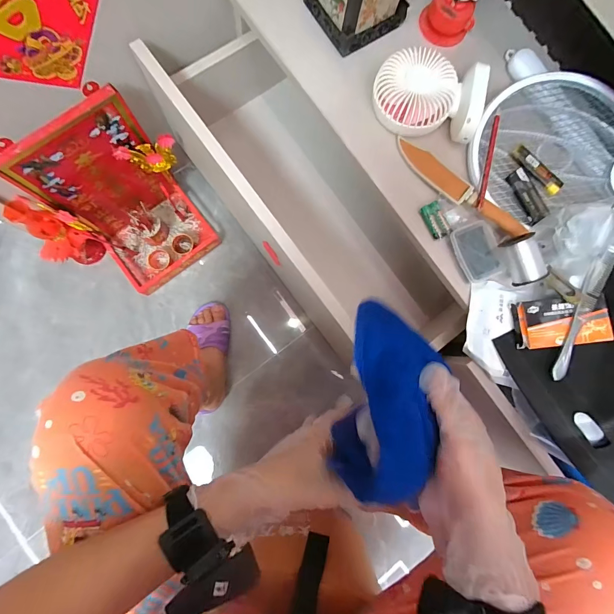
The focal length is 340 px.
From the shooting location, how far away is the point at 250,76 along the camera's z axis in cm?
63.3

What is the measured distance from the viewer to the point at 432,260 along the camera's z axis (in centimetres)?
46.7

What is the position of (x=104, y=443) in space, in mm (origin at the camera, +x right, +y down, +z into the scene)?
(-172, 115, 296)

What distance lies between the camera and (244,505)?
0.282 metres

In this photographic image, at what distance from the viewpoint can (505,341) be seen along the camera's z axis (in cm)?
44.5

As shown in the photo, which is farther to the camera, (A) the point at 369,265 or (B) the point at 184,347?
(A) the point at 369,265

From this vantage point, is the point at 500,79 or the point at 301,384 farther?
the point at 301,384

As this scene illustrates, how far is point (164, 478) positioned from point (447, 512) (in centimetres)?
25.5

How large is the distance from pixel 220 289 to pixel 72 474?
1.745ft

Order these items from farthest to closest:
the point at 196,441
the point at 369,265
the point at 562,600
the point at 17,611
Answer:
the point at 196,441
the point at 369,265
the point at 562,600
the point at 17,611

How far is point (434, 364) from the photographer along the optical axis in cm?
25.8

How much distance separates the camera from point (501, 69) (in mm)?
494

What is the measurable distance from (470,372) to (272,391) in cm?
43.8

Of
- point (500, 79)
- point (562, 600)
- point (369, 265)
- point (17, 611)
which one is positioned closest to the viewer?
point (17, 611)

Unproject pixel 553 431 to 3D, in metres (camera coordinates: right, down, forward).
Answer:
(0.307, 0.155, 0.419)

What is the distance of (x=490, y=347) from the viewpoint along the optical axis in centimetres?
44.9

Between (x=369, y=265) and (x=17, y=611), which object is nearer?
(x=17, y=611)

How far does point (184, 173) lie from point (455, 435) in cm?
81.5

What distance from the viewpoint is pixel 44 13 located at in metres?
0.419

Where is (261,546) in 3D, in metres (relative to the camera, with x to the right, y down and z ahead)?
(-0.069, 0.363, 0.521)

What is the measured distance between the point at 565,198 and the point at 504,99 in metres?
0.160

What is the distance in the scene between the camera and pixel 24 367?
2.440 feet

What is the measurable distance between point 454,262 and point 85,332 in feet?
2.475
